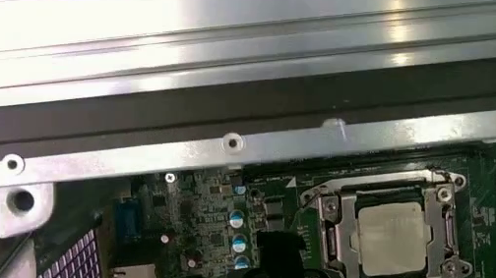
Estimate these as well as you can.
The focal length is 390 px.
Q1. How far should the jaws open to grab the cpu? A rough figure will do.
A1. Probably around 45 millimeters.

Q2. Estimate the camera's range to the cpu. A rough figure will do.
A2. Depth: 235 millimeters.

